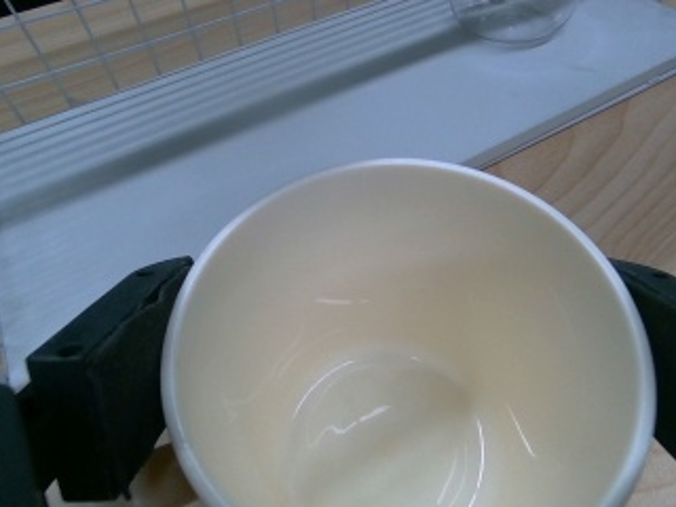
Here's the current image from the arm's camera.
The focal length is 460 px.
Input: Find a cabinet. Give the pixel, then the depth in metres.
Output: I don't see any cabinet in this image.
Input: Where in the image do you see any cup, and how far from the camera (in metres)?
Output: (408, 349), 0.127 meters
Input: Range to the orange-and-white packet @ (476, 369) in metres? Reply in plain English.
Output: There isn't an orange-and-white packet in this view.
